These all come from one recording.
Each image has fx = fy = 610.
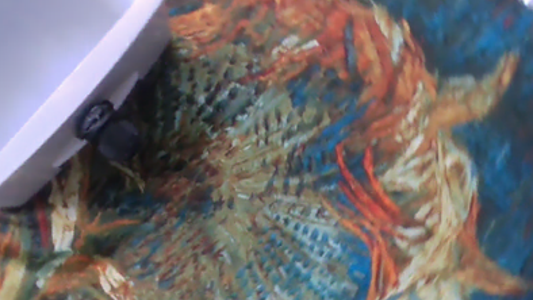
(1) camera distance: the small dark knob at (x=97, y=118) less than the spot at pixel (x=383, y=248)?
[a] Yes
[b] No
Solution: a
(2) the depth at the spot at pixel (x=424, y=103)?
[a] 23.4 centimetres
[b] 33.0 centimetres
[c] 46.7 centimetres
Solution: c
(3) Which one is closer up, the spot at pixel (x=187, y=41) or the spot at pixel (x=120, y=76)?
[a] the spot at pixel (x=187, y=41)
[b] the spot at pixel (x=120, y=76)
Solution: b
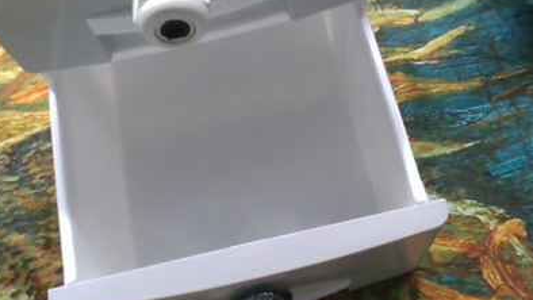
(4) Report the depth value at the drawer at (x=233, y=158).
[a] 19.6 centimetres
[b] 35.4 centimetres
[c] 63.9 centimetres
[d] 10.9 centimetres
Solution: b
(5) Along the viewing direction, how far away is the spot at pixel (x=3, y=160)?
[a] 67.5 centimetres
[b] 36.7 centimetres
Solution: b
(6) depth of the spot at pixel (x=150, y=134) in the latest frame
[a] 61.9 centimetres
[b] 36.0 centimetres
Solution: b
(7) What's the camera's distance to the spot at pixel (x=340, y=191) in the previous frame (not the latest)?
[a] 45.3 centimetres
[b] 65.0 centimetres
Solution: a
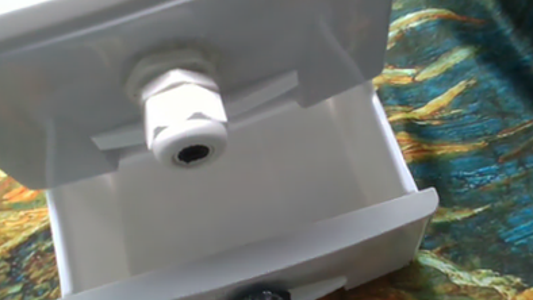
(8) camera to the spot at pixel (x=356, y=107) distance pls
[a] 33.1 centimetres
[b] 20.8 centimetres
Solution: a
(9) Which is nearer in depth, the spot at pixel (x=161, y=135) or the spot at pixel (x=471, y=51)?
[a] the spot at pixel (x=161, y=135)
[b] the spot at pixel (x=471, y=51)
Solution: a
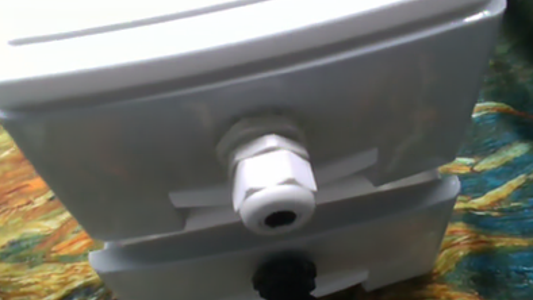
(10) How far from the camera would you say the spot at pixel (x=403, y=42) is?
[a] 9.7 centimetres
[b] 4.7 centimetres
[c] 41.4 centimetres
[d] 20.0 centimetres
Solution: d
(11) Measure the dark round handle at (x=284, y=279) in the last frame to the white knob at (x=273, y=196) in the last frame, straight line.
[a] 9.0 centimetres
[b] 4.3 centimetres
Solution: a
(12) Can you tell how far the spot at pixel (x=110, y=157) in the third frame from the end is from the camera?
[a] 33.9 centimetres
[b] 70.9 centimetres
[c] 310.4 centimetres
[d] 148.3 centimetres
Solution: a
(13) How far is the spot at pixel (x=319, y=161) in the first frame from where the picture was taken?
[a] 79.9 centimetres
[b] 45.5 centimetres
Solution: b
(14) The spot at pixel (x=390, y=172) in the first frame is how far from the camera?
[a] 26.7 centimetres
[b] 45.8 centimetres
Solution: b
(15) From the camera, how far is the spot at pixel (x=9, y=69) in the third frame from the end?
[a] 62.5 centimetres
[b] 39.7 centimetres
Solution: b
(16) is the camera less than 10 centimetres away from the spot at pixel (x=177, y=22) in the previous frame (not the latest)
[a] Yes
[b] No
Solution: b
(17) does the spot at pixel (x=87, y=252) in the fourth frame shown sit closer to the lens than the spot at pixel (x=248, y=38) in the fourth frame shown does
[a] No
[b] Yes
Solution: a
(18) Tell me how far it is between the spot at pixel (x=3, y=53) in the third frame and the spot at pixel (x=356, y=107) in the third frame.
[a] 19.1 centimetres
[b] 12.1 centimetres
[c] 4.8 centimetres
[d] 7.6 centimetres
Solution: a
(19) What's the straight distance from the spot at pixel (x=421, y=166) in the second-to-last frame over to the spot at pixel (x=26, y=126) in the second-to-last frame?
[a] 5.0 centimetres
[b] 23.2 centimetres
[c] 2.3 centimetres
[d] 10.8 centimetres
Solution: b
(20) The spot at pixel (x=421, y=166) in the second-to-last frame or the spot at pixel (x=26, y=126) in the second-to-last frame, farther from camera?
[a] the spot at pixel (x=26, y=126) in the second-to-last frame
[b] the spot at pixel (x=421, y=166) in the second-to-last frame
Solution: b
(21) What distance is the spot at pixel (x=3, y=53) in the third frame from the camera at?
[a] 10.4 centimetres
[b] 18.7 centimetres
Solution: b
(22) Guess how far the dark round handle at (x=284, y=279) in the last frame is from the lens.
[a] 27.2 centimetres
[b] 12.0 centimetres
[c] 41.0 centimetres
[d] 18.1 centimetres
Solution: a
